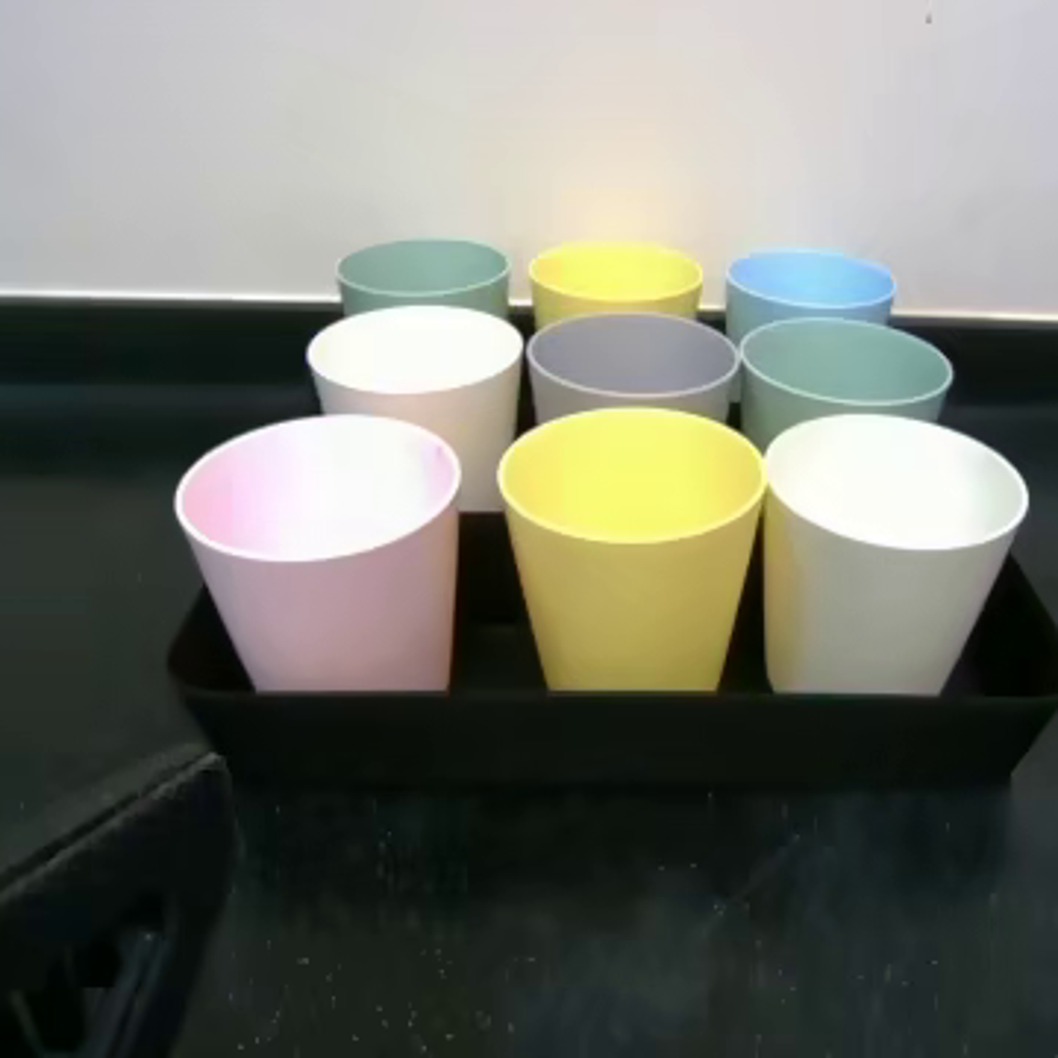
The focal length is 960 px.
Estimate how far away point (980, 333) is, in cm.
49.3
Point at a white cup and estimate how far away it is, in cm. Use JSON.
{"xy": [891, 551], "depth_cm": 25.1}
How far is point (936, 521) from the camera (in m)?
0.301
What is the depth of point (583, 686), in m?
0.287
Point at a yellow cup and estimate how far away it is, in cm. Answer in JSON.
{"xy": [633, 545], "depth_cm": 24.6}
